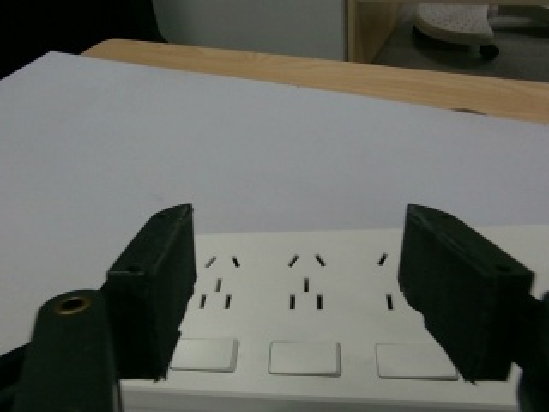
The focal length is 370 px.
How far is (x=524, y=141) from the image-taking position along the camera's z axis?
0.263m

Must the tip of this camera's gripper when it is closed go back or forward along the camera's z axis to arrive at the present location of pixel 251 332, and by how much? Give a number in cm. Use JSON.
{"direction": "forward", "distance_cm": 5.4}

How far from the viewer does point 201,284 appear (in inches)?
7.41

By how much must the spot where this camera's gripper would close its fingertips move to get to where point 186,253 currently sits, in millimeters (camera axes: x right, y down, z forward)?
(-27, 5, -22)

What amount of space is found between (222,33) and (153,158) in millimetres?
1488

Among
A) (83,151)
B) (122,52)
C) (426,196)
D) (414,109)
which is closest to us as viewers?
(426,196)

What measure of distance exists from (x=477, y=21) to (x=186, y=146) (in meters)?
1.655

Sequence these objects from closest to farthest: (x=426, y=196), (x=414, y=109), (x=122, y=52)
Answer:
1. (x=426, y=196)
2. (x=414, y=109)
3. (x=122, y=52)

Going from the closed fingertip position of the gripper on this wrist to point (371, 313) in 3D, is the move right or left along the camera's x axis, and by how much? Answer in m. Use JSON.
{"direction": "right", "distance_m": 0.037}

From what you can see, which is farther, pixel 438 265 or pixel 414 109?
pixel 414 109

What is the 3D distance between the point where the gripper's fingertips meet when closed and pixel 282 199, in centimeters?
14.5

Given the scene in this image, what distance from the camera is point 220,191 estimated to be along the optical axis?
0.272 m

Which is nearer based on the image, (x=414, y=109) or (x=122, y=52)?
(x=414, y=109)

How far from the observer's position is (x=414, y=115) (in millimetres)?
301

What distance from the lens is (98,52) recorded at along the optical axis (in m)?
0.568

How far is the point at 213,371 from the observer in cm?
15.7

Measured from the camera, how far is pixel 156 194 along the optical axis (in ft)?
0.920

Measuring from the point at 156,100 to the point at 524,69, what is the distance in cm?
151.6

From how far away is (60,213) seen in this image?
0.281 meters

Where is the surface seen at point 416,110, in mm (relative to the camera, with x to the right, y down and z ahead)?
(115, -78, 306)

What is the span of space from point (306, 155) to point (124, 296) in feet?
0.761

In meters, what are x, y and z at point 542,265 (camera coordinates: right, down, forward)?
(0.120, 0.027, 0.169)

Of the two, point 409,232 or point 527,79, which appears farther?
point 527,79

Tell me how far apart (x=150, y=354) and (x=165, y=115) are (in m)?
0.322

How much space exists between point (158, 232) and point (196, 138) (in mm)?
254

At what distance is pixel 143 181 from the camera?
11.58 inches

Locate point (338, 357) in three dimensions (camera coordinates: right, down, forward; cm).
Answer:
(2.6, 6.2, 15.3)
